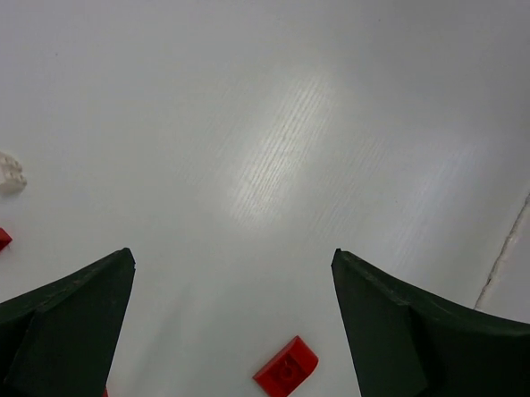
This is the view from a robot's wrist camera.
Question: Horizontally speaking, is the red lego at (290, 367) between the white lego at (4, 178) and the right edge of the image?
Answer: yes

Question: Scanning the image from right to left, would you reach the red lego at (290, 367) before or after the gripper?
Answer: before

